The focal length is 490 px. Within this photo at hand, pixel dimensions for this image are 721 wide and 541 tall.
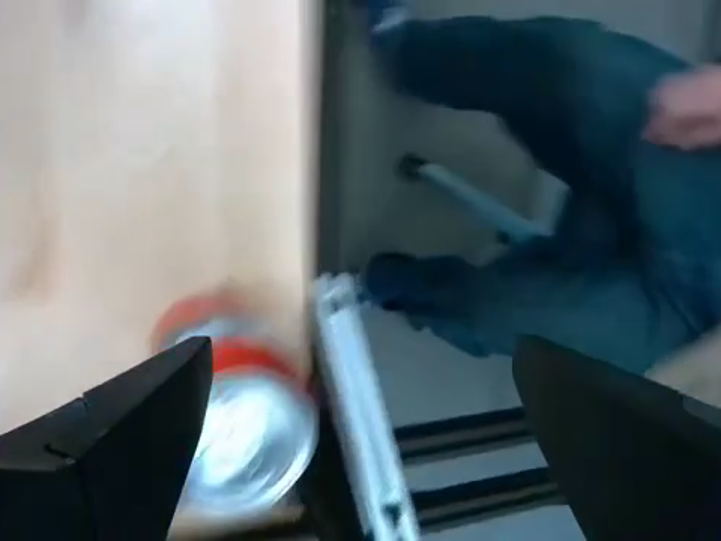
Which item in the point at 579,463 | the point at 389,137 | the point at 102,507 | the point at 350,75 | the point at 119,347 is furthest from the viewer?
the point at 389,137

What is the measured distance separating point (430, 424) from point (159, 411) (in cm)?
30.6

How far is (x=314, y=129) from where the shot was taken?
0.292m

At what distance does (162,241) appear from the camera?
0.877 ft

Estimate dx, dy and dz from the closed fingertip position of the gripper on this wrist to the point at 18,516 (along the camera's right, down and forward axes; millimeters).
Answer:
(-36, 5, -64)

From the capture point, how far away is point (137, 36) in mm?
245

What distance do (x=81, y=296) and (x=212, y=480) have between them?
13.7cm

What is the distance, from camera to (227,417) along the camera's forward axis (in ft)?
0.599

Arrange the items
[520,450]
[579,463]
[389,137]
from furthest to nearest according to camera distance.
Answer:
[520,450], [389,137], [579,463]

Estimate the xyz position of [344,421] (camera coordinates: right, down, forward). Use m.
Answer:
(-0.009, 0.081, 0.260)

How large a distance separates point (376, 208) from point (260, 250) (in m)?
0.083

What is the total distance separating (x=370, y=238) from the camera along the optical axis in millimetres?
323

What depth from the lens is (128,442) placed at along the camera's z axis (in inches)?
2.64

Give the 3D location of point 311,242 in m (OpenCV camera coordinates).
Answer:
(-0.031, -0.017, 0.303)

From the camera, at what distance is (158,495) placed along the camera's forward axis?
3.06 inches

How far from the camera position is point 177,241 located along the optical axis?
0.270m

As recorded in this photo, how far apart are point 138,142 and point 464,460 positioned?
1.006 feet

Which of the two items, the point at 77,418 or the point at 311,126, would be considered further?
the point at 311,126

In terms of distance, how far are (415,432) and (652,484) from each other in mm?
289

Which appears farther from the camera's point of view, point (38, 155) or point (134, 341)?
point (134, 341)

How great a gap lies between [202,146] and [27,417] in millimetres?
180

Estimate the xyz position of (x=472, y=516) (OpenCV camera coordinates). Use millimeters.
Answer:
(84, 186, 372)

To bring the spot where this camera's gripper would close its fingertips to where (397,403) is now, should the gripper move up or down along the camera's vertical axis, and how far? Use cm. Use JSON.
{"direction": "down", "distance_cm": 7.5}

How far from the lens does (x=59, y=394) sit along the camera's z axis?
259 millimetres

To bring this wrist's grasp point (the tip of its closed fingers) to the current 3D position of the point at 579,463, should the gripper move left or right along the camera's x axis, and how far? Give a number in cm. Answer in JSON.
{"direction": "right", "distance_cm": 3.7}

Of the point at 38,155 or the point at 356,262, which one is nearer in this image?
the point at 38,155

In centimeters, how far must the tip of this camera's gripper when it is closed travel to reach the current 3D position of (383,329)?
22.8
